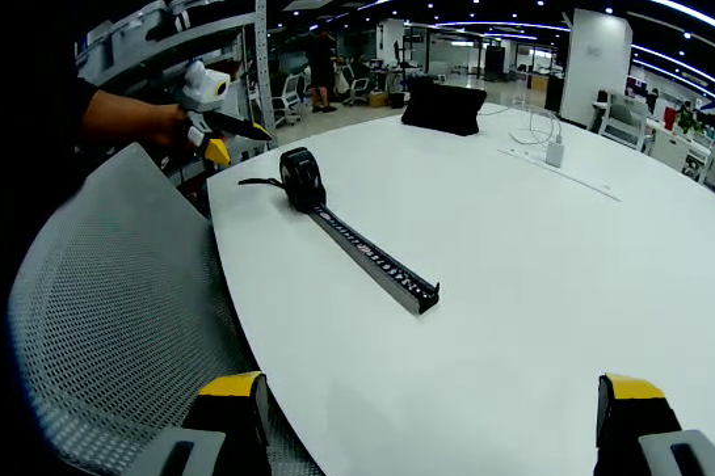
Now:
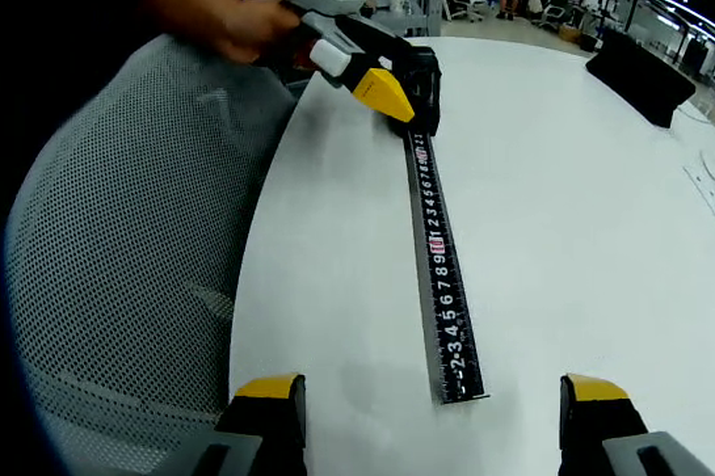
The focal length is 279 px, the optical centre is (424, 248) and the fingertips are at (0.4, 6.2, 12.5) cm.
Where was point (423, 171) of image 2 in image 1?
[332, 222]
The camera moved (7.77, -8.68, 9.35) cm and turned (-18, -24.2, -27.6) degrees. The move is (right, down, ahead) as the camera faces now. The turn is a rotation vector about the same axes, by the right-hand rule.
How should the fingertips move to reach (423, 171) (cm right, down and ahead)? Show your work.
Same point in image 1: (332, 222)
Lens distortion: small
With the camera's turn undone = (332, 222) rotated by (18, 24.2, 27.6) degrees = (493, 118)
Disparity in x = 493 - 423 = 70 px
Pixels from centre = 493 - 424 = 69 px
Depth = (focal length · move right - pixels from centre · move ahead) / disparity = (279 · 7.77 - 69 · 9.35) / 70 = (2167.83 - 645.15) / 70 = 1522.68 / 70 = 21.8 cm
Right of the camera ≈ -0.1 cm
Down from the camera ≈ -6.2 cm
Offset = (right, down, depth) - fingertips = (-0.1, -6.2, 21.8) - (0.4, 6.2, 12.5) = (-0.5, -12.4, 9.3) cm
Between the fingers? no
